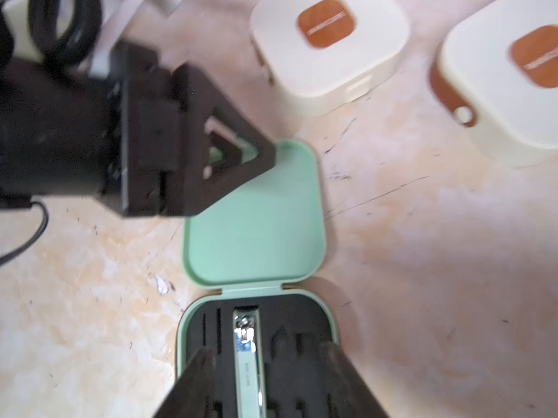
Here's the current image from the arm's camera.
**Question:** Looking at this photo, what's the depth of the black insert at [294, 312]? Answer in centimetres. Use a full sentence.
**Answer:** The range from the camera to the black insert at [294, 312] is 18.7 cm.

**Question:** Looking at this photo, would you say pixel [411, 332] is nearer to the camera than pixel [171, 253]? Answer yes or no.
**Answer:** yes

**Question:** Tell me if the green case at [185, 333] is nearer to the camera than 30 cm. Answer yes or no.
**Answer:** yes

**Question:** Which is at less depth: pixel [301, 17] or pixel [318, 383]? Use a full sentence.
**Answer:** Of pixel [301, 17] and pixel [318, 383], the camera is closer to pixel [318, 383].

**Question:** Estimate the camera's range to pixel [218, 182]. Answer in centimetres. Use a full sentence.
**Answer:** The camera sees pixel [218, 182] at a depth of 15.9 cm.

